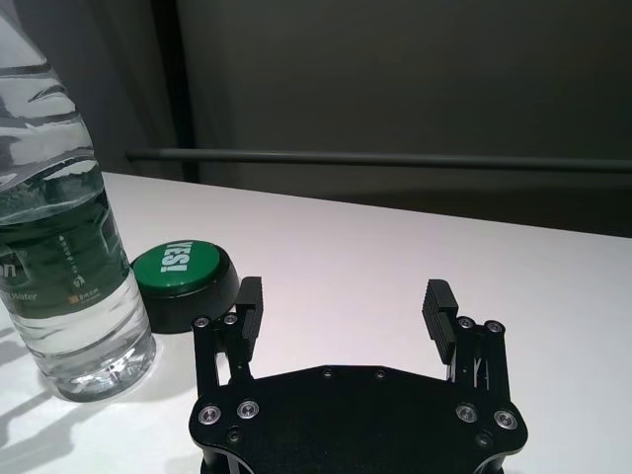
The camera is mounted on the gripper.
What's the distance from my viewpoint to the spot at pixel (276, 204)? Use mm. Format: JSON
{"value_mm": 445}

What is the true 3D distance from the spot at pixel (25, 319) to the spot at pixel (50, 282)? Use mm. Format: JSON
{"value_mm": 29}

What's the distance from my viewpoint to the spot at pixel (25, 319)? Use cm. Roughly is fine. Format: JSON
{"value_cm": 19}

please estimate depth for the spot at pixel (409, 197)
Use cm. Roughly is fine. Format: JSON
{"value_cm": 97}

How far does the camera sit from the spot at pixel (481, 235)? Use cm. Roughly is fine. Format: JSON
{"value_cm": 38}

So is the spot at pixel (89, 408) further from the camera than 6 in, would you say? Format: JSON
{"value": true}

